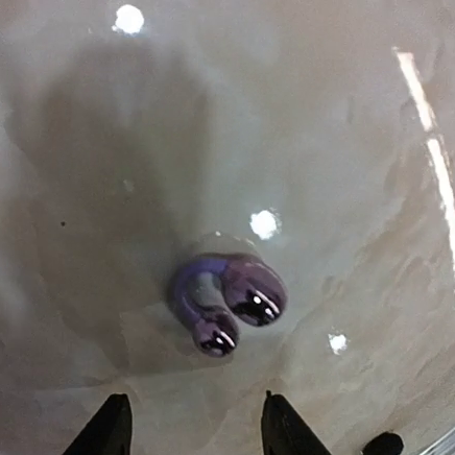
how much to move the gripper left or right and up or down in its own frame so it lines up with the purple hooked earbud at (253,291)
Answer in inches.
right by 0.5, up by 1.5
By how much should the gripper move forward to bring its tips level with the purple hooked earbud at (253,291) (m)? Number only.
0.007
